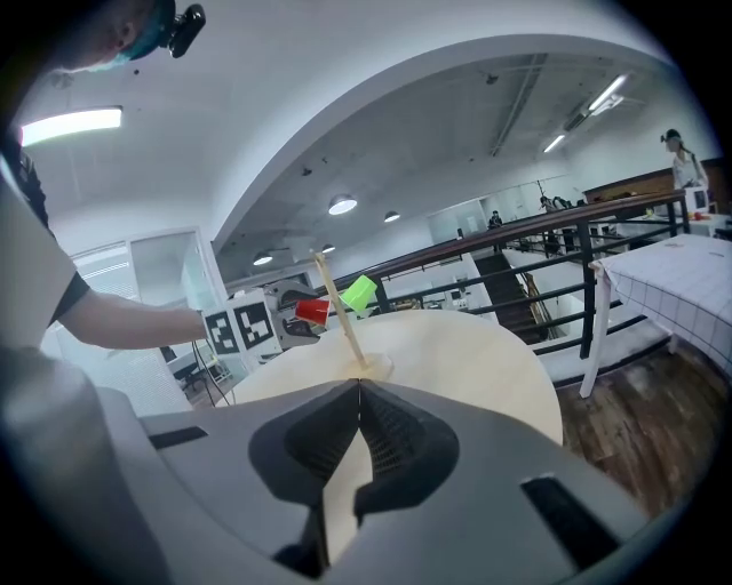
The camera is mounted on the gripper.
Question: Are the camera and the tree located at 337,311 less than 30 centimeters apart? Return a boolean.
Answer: False

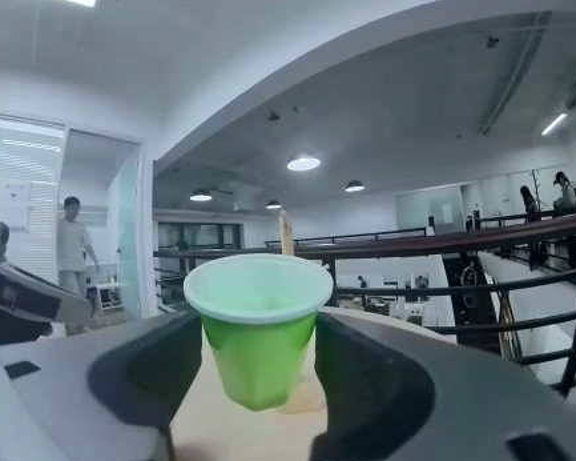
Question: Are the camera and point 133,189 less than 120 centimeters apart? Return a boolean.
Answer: False

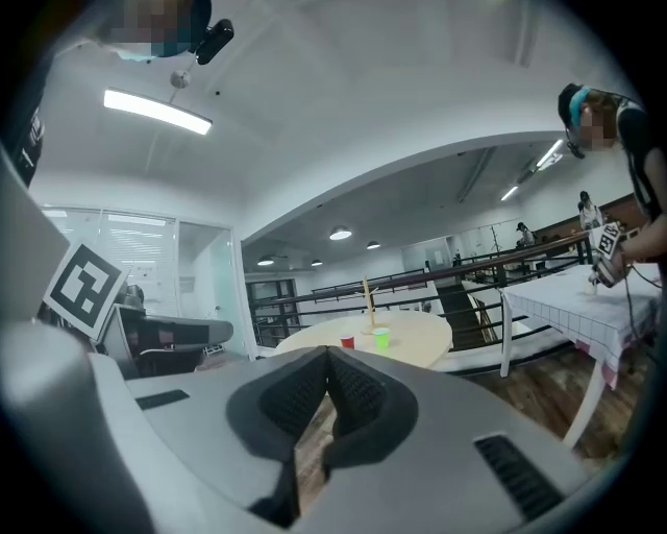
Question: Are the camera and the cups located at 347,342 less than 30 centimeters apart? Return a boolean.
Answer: False

